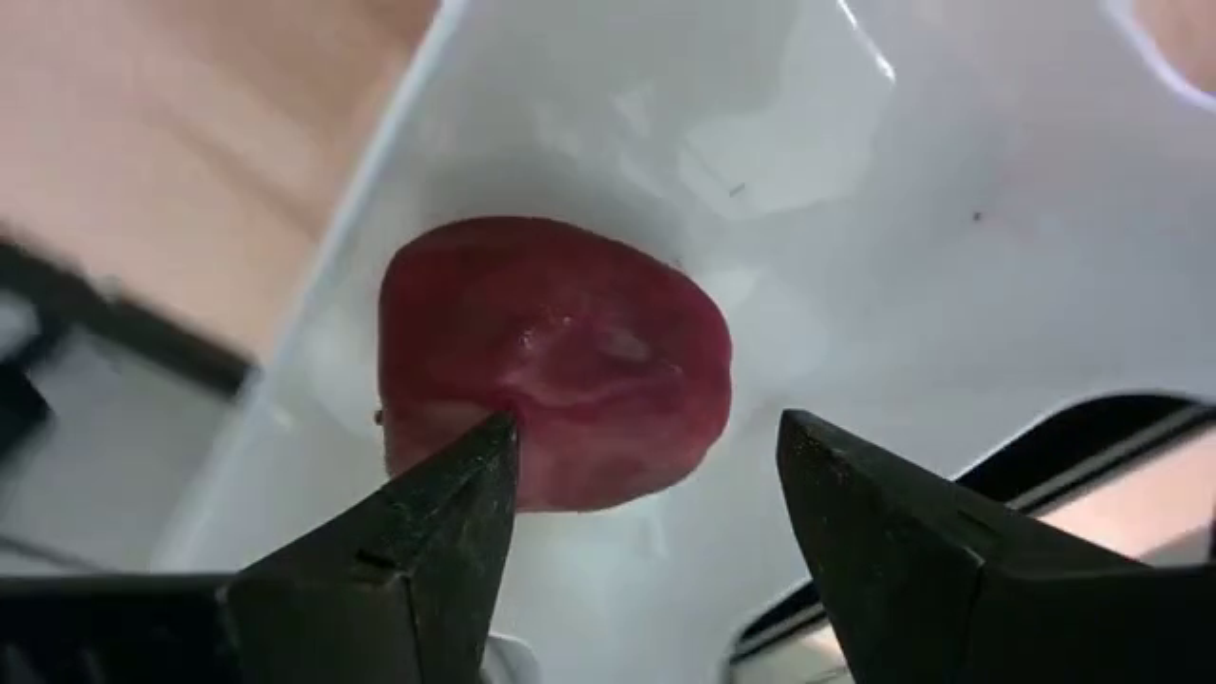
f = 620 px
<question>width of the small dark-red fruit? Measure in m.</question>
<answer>0.075</answer>
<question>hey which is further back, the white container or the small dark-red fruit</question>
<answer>white container</answer>
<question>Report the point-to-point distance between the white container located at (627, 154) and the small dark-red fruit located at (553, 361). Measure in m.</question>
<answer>0.059</answer>
